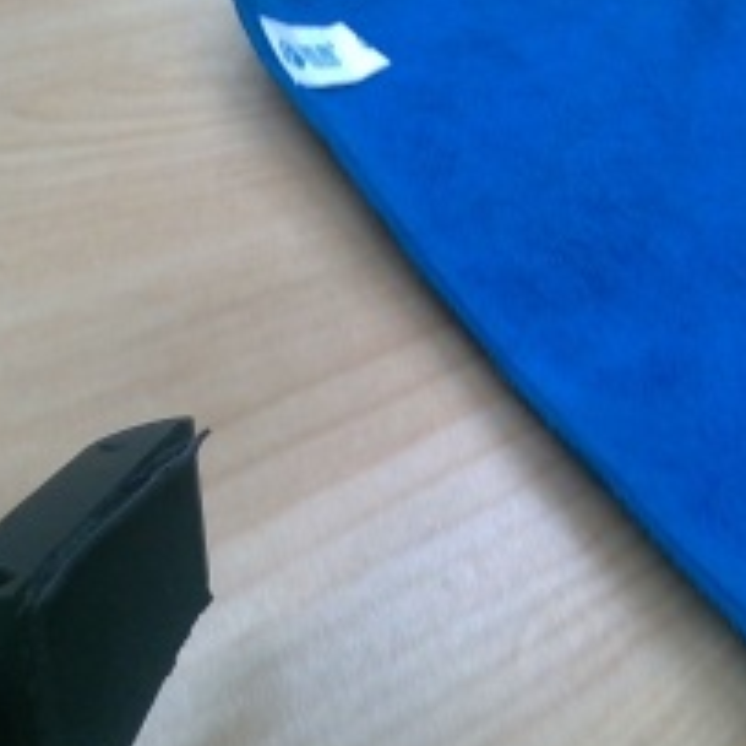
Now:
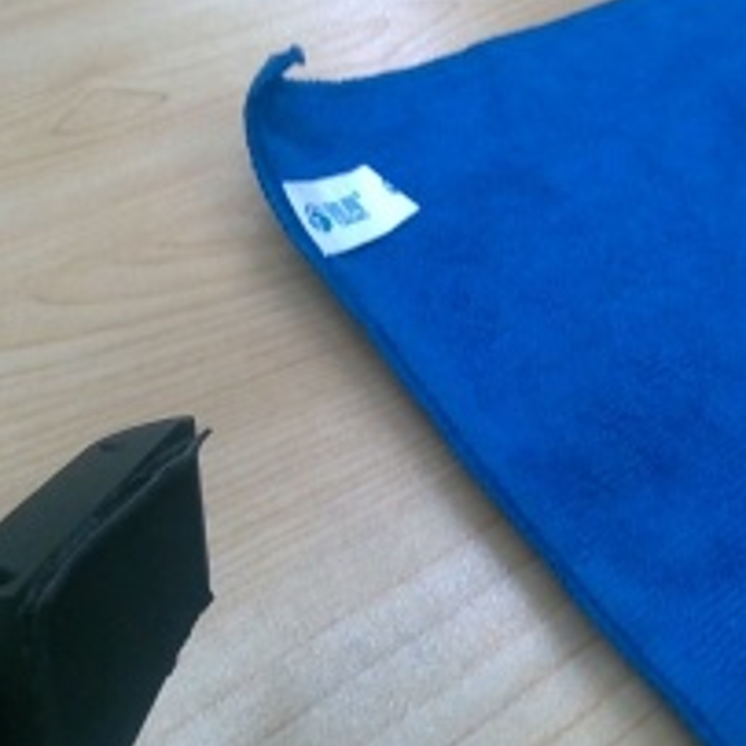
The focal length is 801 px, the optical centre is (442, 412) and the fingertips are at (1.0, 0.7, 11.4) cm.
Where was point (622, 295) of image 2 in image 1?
[579, 146]
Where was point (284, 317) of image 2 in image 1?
[257, 145]
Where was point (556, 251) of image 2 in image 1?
[518, 108]
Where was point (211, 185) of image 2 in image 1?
[191, 32]
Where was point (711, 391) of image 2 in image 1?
[656, 230]
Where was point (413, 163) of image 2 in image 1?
[388, 24]
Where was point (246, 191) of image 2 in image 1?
[224, 38]
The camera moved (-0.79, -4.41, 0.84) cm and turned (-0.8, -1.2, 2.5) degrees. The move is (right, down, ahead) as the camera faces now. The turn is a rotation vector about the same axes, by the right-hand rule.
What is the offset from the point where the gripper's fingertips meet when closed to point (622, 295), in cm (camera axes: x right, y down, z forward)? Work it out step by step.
Same point in image 1: (579, 146)
Lens distortion: small
Without the rotation = (579, 146) rotated by (0.8, 1.2, -2.5) degrees = (585, 126)
Parallax in y = 126 - 295 = -169 px
Pixels from centre = 126 - 412 = -286 px
Depth = (focal length × move down - pixels from centre × move ahead) / parallax = (801 × (-4.41) - (-286) × 0.84) / (-169) = (-3532.41 - (-240.24)) / (-169) = -3292.17 / (-169) = 19.5 cm
Right of the camera = (x - centre x) × depth / focal length = (622 - 442) × 19.5 / 801 = 4.4 cm
Down from the camera = (y - centre y) × depth / focal length = (295 - 412) × 19.5 / 801 = -2.8 cm
From the fingertips = (right, down, depth) - fingertips = (4.4, -2.8, 19.5) - (1.0, 0.7, 11.4) = (3.4, -3.5, 8.1) cm
Would closing now pinch that exact spot? no
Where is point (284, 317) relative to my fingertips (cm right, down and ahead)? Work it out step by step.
Same point in image 1: (257, 145)
Lens distortion: small
Without the rotation = (257, 145) rotated by (0.8, 1.2, -2.5) degrees = (262, 142)
Parallax in y = 142 - 317 = -175 px
Pixels from centre = 142 - 412 = -270 px
Depth = (focal length × move down - pixels from centre × move ahead) / parallax = (801 × (-4.41) - (-270) × 0.84) / (-175) = (-3532.41 - (-226.8)) / (-175) = -3305.61 / (-175) = 18.9 cm
Right of the camera = (x - centre x) × depth / focal length = (284 - 442) × 18.9 / 801 = -3.7 cm
Down from the camera = (y - centre y) × depth / focal length = (317 - 412) × 18.9 / 801 = -2.2 cm
From the fingertips = (right, down, depth) - fingertips = (-3.7, -2.2, 18.9) - (1.0, 0.7, 11.4) = (-4.7, -2.9, 7.5) cm
Would closing now pinch that exact spot? no
